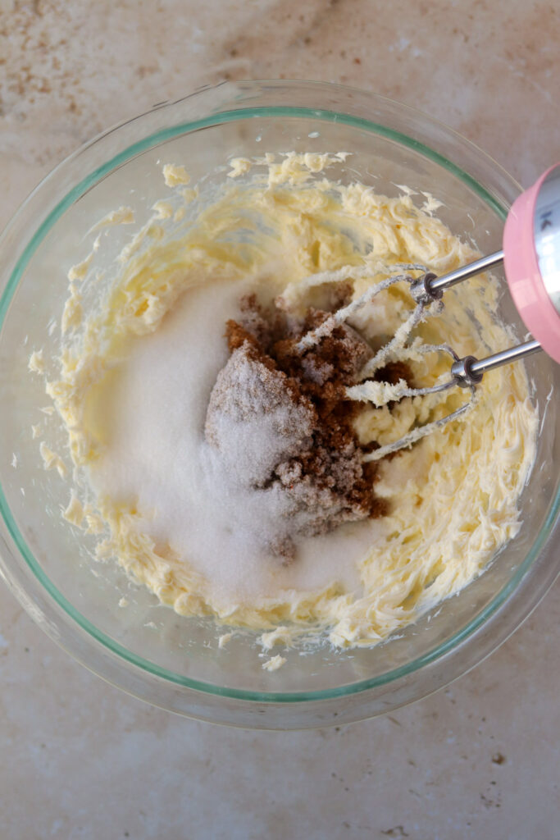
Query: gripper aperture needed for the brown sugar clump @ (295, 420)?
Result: 7.2 cm
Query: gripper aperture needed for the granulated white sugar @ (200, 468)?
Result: 7.3 cm
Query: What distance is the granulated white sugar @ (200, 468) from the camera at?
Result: 31.8 cm
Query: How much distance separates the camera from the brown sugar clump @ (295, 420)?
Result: 30.5 cm
